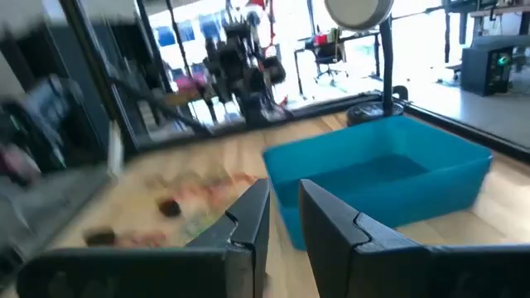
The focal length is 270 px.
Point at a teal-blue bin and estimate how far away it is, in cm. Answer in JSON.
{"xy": [403, 170], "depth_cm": 42.3}
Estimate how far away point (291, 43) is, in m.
3.90
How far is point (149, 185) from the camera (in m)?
0.57
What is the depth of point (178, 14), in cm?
327.5
